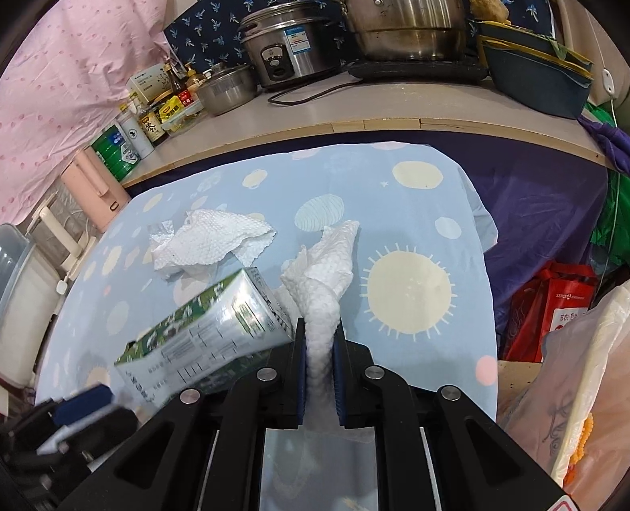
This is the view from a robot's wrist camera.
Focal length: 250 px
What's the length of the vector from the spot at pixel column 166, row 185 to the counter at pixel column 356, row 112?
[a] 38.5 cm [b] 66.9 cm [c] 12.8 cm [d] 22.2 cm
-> a
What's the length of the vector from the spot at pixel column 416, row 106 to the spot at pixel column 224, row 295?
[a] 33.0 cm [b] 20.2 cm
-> a
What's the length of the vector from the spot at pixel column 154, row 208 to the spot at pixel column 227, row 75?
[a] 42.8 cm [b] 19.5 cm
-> a
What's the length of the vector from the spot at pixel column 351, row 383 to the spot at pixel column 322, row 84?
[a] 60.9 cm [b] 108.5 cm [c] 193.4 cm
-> a
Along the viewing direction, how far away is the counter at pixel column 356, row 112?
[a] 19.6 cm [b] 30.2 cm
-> b
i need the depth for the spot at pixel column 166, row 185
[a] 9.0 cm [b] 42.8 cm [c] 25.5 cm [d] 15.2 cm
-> b
